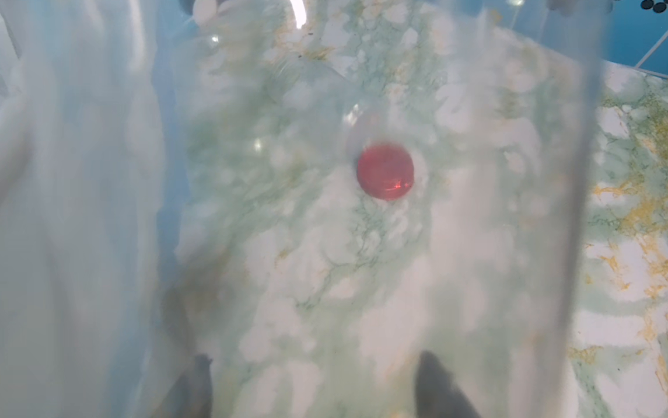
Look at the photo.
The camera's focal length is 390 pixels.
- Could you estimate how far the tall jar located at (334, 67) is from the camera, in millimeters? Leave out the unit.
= 511
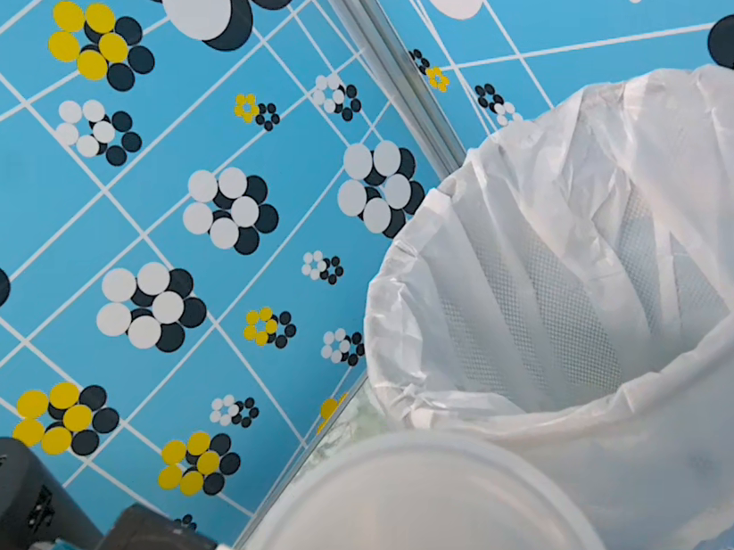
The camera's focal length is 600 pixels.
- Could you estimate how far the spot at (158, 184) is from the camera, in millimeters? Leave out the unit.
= 673
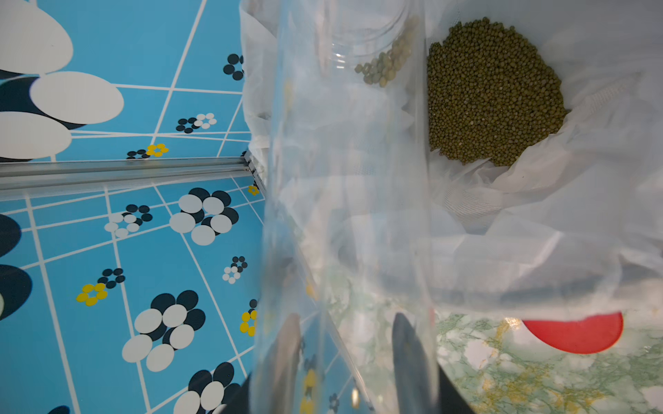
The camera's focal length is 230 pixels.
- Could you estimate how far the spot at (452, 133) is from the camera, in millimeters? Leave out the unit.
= 317
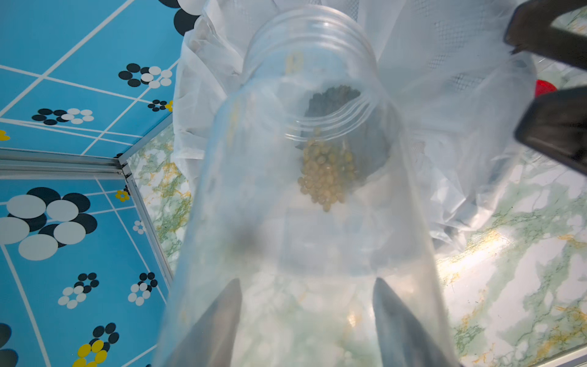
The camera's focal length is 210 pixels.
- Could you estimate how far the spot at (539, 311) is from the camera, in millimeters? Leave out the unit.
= 327
